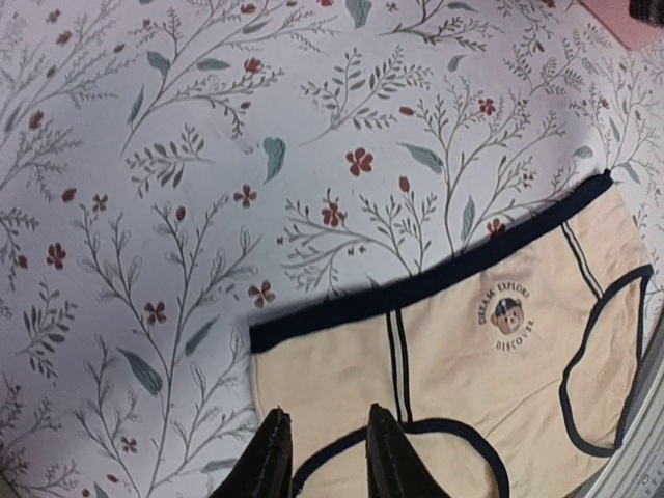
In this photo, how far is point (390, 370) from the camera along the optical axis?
0.188m

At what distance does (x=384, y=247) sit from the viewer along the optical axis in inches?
7.74

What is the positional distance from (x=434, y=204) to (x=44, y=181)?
0.253 metres

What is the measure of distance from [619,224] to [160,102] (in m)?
0.350

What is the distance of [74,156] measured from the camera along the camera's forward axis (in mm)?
184

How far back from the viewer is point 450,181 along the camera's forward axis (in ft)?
0.676

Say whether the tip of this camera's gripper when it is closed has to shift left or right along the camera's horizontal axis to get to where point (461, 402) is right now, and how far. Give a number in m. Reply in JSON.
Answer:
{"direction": "right", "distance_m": 0.078}

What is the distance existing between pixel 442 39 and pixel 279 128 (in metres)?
0.140

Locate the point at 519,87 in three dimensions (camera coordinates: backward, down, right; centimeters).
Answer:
(-22.3, -11.8, 14.4)

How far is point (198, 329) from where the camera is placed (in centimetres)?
18.1

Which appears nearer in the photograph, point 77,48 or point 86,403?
point 86,403

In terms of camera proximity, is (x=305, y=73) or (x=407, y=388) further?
(x=305, y=73)

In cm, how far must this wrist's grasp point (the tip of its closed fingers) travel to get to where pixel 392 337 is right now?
10.1

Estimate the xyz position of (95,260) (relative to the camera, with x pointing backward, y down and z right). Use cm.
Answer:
(-17.9, 1.0, -13.8)

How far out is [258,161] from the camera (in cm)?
19.6

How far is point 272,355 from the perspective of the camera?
0.600 ft

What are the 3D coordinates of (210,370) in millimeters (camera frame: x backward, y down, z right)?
(-179, 70, -65)

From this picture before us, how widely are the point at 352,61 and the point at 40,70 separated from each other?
0.240 metres

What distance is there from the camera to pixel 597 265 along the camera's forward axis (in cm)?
21.2

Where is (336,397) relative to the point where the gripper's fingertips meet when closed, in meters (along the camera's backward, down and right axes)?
(-0.090, 0.033, 0.004)

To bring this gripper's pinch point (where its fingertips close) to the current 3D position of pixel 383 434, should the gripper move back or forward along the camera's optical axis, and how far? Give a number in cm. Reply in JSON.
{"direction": "back", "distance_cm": 1.8}

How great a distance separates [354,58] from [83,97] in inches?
7.41

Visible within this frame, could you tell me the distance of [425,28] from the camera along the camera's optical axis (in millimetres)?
220

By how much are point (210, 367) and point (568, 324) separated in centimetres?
22.9

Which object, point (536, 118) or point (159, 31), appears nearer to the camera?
point (159, 31)
